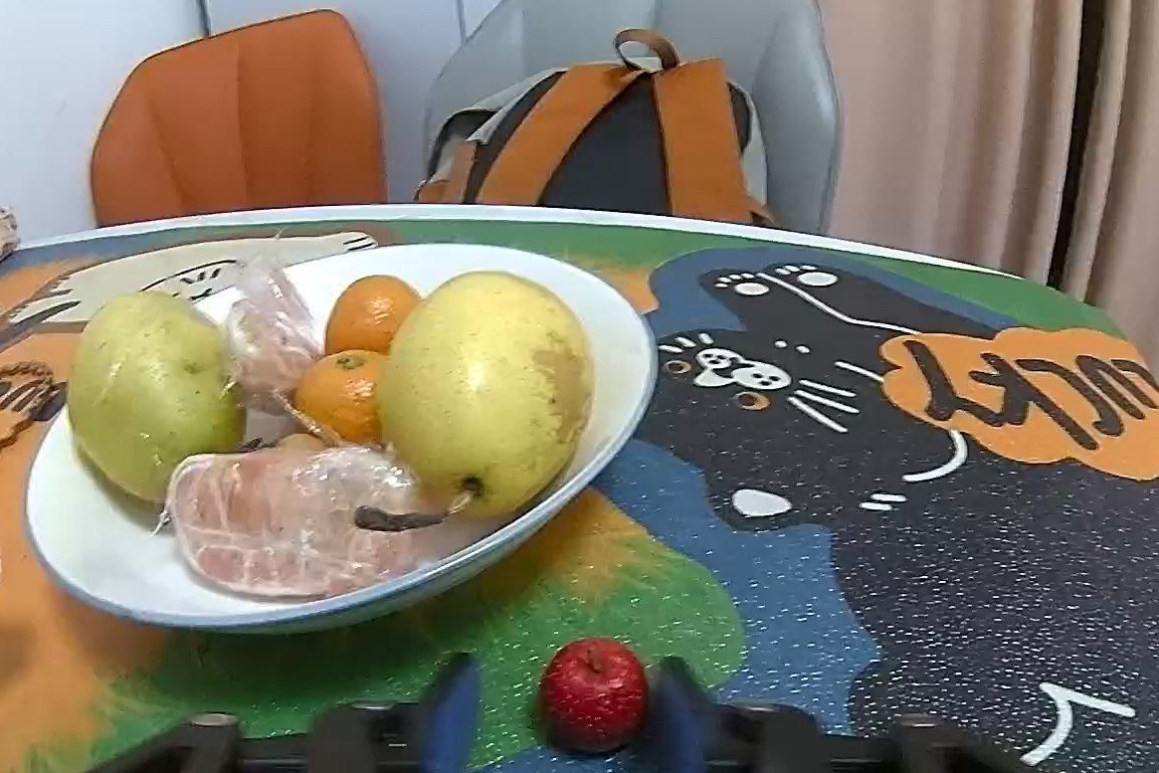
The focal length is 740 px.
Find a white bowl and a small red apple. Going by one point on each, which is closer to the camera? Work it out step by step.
White bowl: pixel (96, 543), depth ~ 18.9 cm
Small red apple: pixel (593, 682), depth ~ 15.3 cm
Depths: 15.3 < 18.9
Closer: small red apple
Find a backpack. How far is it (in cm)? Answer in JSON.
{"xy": [621, 135], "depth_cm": 64.4}
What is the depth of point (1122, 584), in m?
0.182
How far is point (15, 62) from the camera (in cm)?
69.8
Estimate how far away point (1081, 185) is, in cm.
109.7
